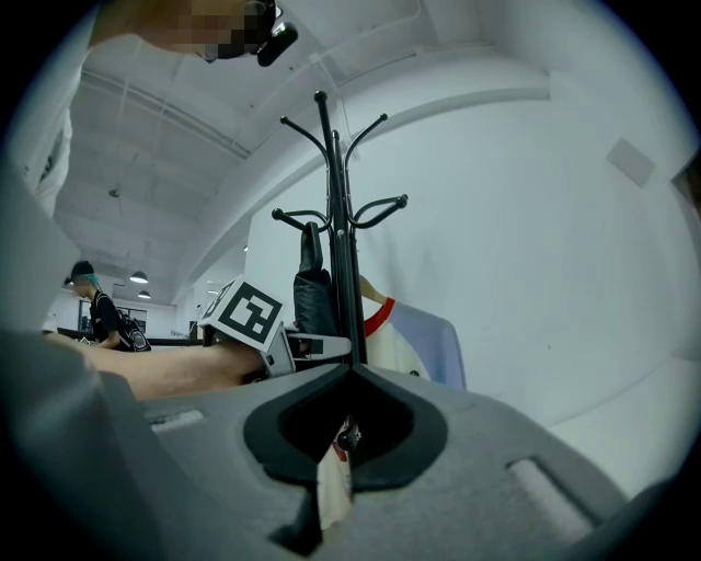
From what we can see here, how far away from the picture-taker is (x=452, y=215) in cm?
52.6

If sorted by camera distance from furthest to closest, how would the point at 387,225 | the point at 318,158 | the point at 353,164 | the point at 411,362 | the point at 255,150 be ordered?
the point at 255,150
the point at 318,158
the point at 353,164
the point at 387,225
the point at 411,362

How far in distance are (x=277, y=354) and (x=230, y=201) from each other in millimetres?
2711

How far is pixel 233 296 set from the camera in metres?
0.156

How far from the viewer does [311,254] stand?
27.8cm

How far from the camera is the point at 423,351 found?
0.318 meters

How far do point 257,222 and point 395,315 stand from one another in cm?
148.3

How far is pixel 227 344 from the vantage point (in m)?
0.157

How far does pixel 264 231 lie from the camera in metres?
1.214

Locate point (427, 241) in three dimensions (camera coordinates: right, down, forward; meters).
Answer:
(0.273, -0.134, 0.555)

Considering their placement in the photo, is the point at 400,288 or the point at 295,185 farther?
the point at 295,185

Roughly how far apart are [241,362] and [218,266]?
4.804 meters

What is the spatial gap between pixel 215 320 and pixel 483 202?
0.771 metres

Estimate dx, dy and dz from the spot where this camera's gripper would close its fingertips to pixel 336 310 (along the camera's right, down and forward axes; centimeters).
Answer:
(-1.9, 0.2, 17.8)

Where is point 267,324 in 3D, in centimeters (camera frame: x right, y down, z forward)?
(-9.1, 5.0, 16.5)

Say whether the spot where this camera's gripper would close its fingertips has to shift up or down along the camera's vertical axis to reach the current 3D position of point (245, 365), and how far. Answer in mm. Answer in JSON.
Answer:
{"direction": "down", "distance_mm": 44}

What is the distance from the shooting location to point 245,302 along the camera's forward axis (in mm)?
161

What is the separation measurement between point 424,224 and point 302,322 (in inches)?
21.66

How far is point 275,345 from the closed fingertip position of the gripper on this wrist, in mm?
96

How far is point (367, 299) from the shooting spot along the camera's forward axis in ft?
1.212

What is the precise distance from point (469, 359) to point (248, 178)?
270.9cm

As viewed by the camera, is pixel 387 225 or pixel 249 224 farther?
pixel 249 224

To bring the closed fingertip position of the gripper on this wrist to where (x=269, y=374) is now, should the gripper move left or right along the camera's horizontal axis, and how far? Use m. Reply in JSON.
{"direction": "left", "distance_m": 0.079}

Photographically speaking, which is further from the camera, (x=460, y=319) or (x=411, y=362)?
(x=460, y=319)

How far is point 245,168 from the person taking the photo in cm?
198.4

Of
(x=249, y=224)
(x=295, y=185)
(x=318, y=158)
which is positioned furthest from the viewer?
(x=249, y=224)

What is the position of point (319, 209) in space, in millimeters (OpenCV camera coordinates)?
(-186, -400, 905)
